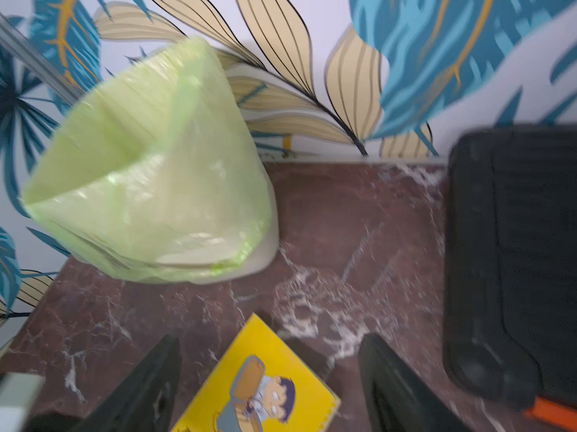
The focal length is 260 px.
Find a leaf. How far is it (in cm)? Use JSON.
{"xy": [354, 65], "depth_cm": 36.1}
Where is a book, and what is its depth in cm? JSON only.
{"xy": [260, 392], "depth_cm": 31.4}
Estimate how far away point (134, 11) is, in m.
0.410
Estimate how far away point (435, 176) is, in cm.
39.2
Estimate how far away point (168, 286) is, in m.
0.468
